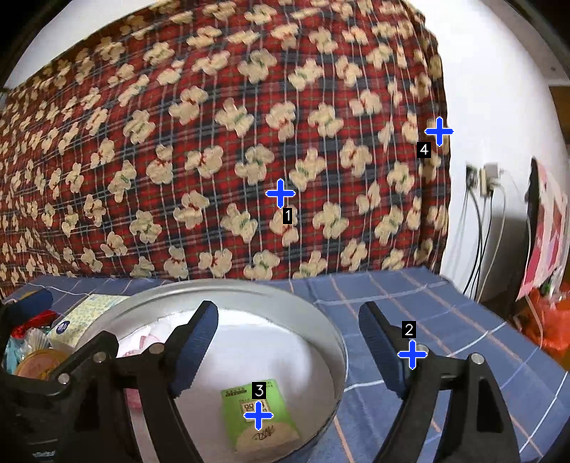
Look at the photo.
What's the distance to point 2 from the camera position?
62 millimetres
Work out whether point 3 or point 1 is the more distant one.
point 1
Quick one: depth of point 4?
387 millimetres
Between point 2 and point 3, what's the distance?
131 millimetres
